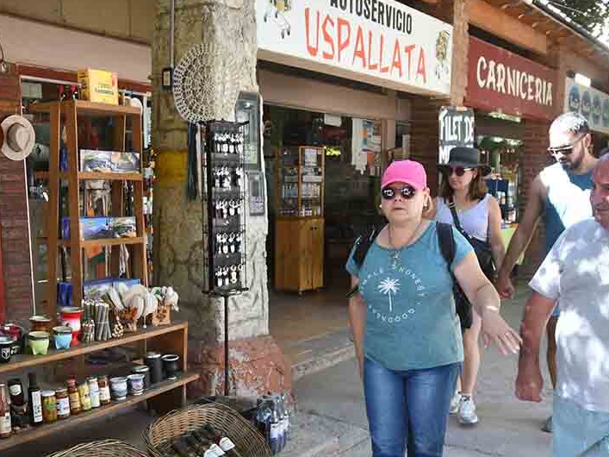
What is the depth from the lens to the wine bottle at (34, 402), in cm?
390.2
